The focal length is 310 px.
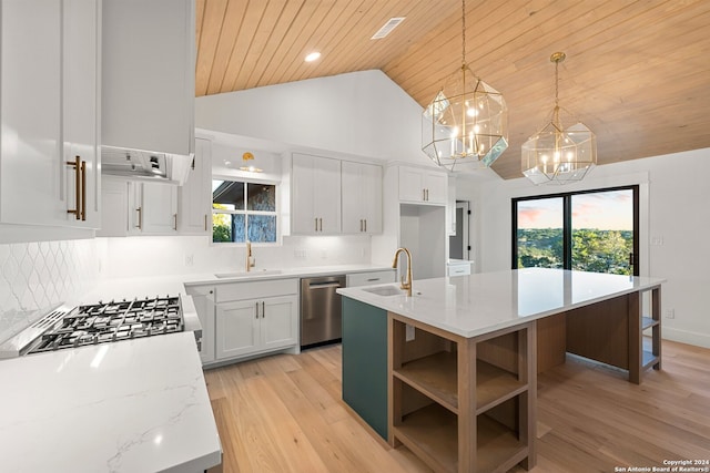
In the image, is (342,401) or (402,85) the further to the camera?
(402,85)

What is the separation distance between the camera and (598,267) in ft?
15.3

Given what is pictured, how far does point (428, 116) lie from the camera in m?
2.28

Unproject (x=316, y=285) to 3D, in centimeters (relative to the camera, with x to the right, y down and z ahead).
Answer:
(-44, 56, 354)

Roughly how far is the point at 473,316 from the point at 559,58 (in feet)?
9.70

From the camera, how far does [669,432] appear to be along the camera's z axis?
2092 mm

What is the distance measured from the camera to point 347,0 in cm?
224

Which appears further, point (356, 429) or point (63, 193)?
point (356, 429)

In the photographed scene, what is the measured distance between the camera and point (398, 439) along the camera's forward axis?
192 centimetres

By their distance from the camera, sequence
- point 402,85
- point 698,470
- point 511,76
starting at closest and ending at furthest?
point 698,470 < point 511,76 < point 402,85

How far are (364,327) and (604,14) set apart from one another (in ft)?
10.8

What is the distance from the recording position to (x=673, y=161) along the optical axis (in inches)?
151

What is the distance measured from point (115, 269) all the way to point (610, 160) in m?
6.17

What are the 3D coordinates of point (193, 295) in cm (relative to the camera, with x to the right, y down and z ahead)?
(-150, 55, 288)

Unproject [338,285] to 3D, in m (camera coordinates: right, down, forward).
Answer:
(-0.19, 0.58, 3.67)

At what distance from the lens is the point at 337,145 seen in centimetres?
379

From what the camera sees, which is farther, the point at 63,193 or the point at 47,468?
the point at 63,193

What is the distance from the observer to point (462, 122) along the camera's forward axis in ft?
7.18

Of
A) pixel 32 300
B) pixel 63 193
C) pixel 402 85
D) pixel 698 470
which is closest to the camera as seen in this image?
pixel 63 193

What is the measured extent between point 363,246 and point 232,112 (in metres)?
2.40

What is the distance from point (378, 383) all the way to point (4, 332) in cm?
183

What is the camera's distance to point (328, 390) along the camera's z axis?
2660 mm

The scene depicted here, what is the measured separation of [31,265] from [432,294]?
87.3 inches
